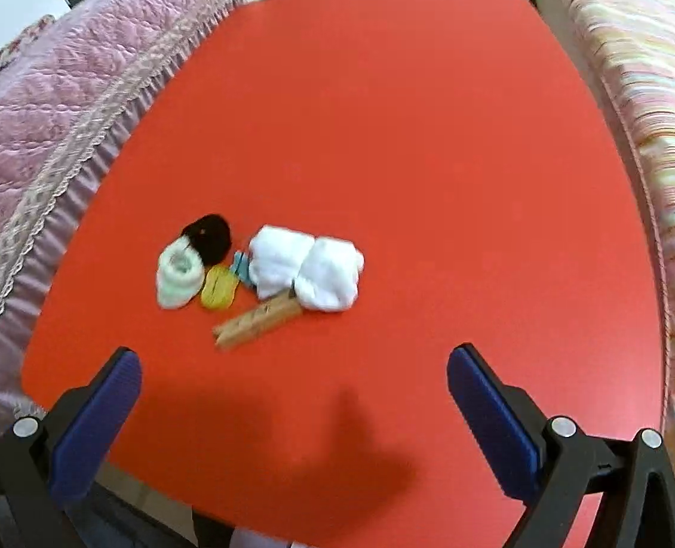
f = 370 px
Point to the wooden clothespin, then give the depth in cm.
<259, 323>, 22.3cm
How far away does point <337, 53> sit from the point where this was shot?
37.1cm
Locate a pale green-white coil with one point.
<177, 276>
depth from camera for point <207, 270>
25.3cm
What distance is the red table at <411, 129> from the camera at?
28.4cm
